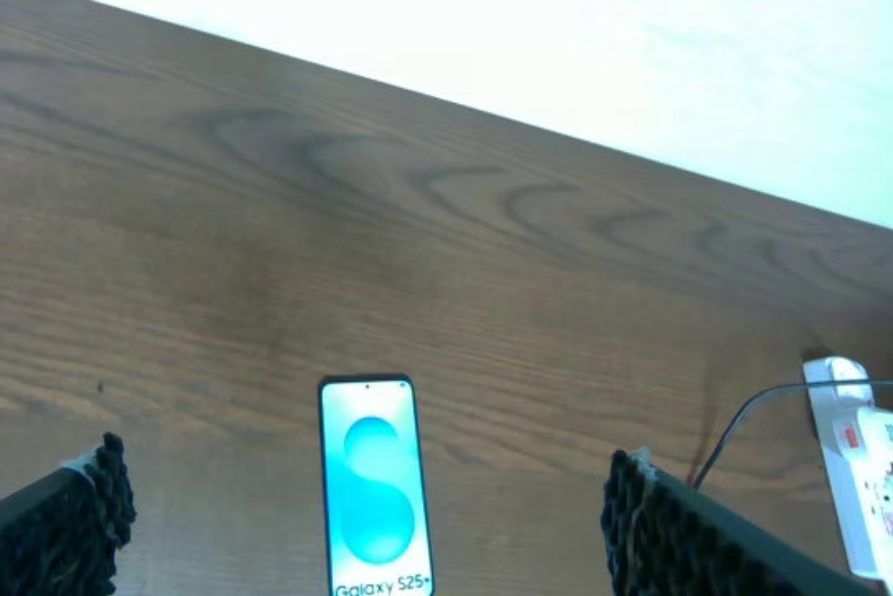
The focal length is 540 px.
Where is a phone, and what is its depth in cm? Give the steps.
Pixel: (377, 537)
Edges: (324, 489), (422, 483)
Apparent size = √((422 - 324)² + (489 - 483)²) = 98 px
True size ≈ 7.3 cm
Depth = focal length × true size / apparent size = 540 × 7.3 / 98 = 40.2 cm
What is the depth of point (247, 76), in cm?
48.5
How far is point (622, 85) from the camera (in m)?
0.51
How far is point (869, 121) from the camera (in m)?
0.53
